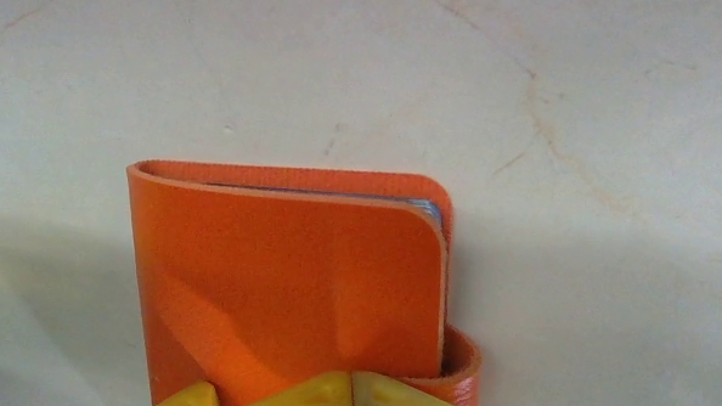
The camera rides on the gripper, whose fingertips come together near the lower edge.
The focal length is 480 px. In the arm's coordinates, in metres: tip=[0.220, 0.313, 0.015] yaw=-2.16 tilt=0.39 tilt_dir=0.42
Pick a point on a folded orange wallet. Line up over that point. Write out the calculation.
Folded orange wallet: at (289, 286)
Where the gripper would land: (364, 378)
Error right in the image ≈ -0.011 m
Error up in the image ≈ 0.022 m
Image right, in the arm's axes = (cos(yaw), sin(yaw)) = (cos(-2.16), sin(-2.16)) = (-0.556, -0.831)
Image up, in the arm's axes = (-sin(yaw), cos(yaw)) = (0.831, -0.556)
Move = error right · image right + error up · image up = -0.011 · (-0.556, -0.831) + 0.022 · (0.831, -0.556) = (0.024, -0.003) m
Goal = tip + move = (0.220, 0.313) + (0.024, -0.003) = (0.244, 0.310) m
Length of the move = √(0.024² + (-0.003)²) = 0.024 m
Lined up already (within 0.02 m)? 0.024 ≥ 0.02, so no
